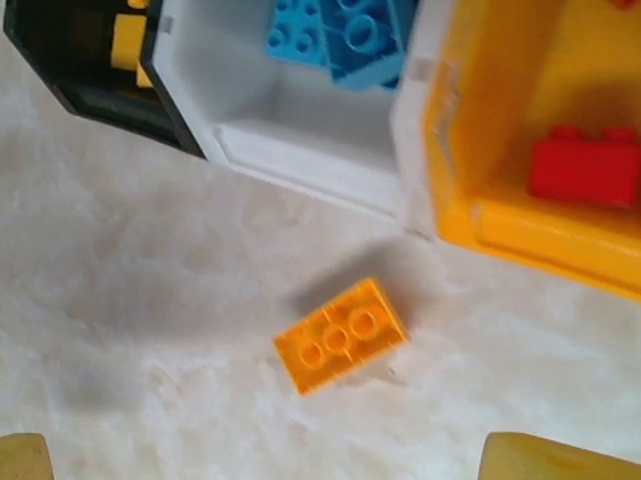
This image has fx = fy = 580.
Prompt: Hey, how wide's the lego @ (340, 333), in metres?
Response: It measures about 0.03 metres.

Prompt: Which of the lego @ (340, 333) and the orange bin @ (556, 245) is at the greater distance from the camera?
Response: That's the lego.

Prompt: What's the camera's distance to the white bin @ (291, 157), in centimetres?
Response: Its depth is about 25 centimetres.

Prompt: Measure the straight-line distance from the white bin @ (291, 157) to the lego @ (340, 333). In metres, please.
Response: Close to 0.08 metres.

